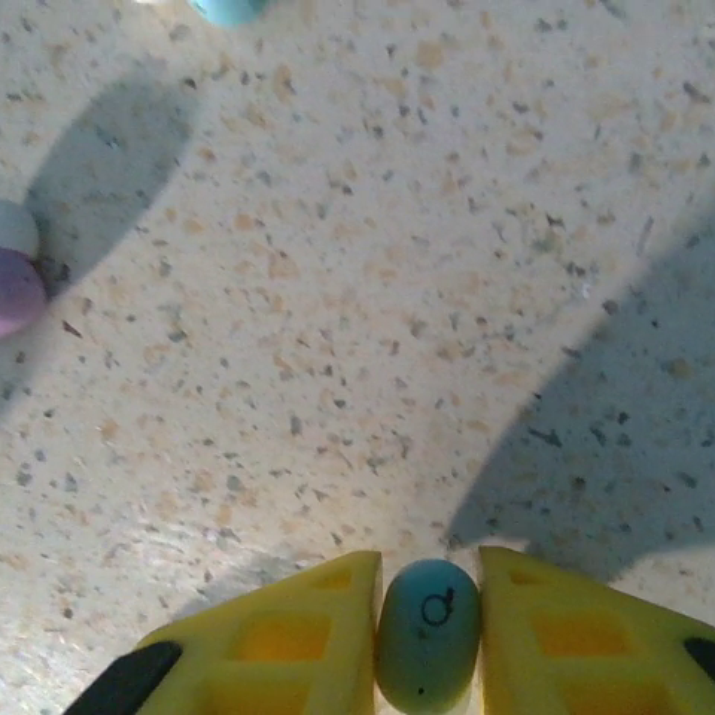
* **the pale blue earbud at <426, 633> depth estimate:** 8.0 cm
